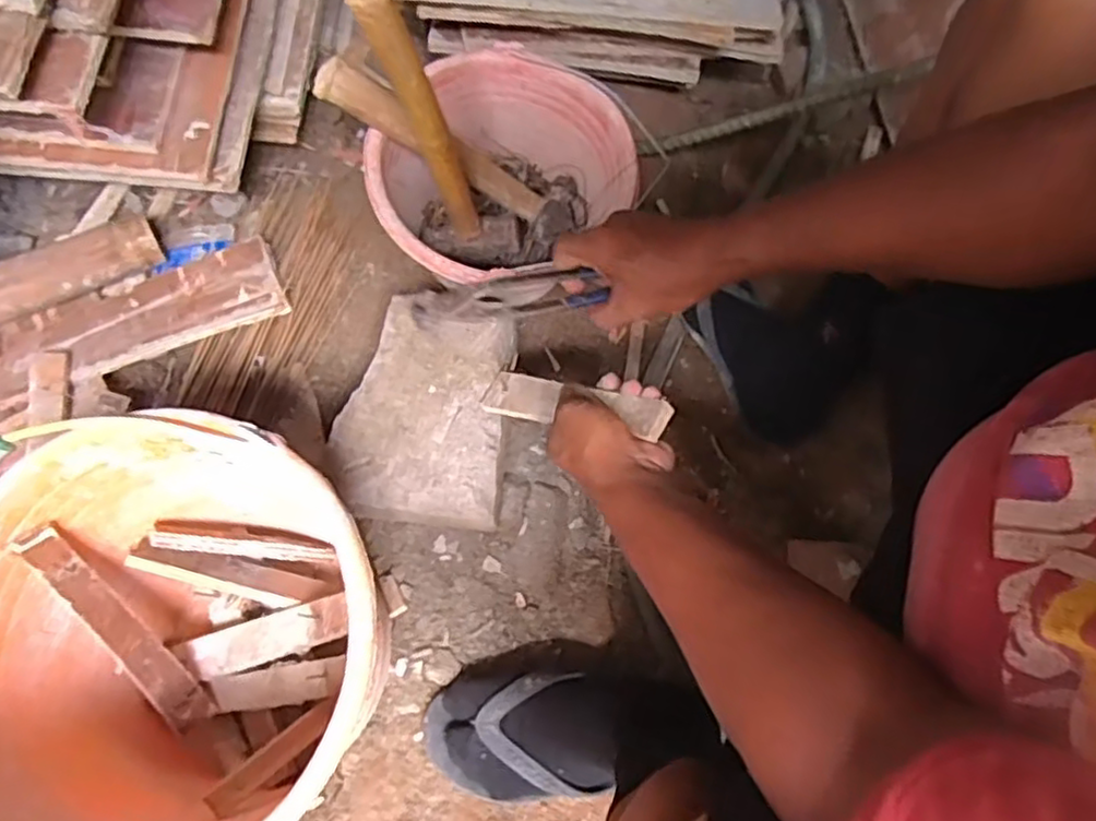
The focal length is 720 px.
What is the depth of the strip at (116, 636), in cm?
56.1
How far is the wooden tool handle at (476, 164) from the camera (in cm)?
68.6
